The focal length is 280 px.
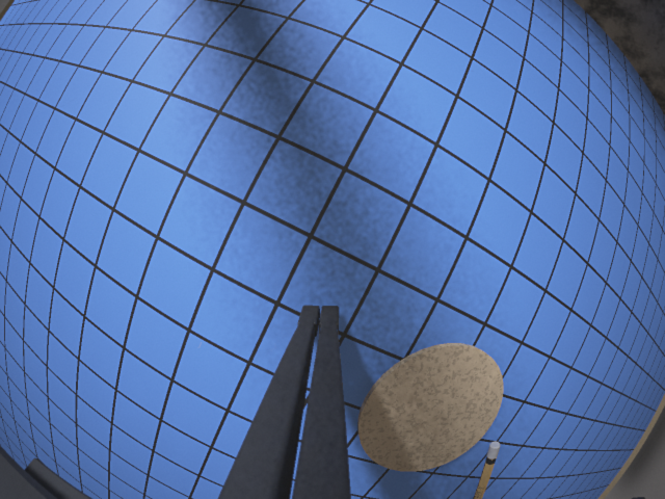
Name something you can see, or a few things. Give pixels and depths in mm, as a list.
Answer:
- coaster (430, 408): 135 mm
- pencil (487, 469): 139 mm

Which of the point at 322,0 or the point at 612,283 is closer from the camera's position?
the point at 322,0

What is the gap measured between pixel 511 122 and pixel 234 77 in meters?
0.161

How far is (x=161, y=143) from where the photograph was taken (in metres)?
0.124

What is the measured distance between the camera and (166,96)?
0.122 m

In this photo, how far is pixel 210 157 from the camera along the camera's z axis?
126 millimetres

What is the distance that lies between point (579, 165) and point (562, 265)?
0.241 ft

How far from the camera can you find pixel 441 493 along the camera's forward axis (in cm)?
14.5

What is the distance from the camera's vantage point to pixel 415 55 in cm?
13.0

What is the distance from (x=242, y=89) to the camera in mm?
125

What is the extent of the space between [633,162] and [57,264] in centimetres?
46.5

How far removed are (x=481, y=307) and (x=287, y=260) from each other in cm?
10.6

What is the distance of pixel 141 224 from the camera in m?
0.125

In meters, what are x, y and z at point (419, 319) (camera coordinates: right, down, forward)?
(0.044, 0.036, 0.136)

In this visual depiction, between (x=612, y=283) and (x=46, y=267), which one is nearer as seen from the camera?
(x=46, y=267)

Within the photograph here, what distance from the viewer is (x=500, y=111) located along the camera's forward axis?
0.440 feet

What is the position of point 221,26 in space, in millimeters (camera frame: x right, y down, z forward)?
(-65, -132, 122)
